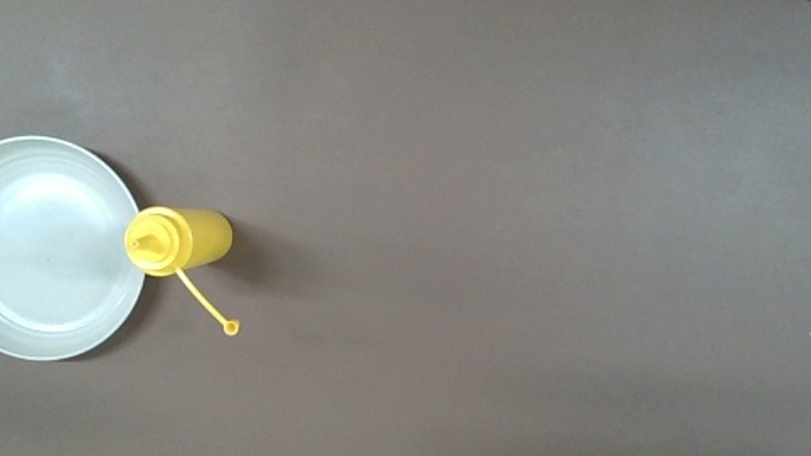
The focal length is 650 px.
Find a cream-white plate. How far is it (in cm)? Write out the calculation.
Position in the image: (36, 275)
Opposite edges: (23, 136), (46, 359)
Apparent size = sqrt((46 - 23)**2 + (359 - 136)**2) = 224 px
True size ~ 19.8 cm
Depth = focal length * true size / apparent size = 650 * 19.8 / 224 = 57.5 cm
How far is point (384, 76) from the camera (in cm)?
56.2
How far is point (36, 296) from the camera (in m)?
0.591
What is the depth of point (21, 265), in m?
0.589
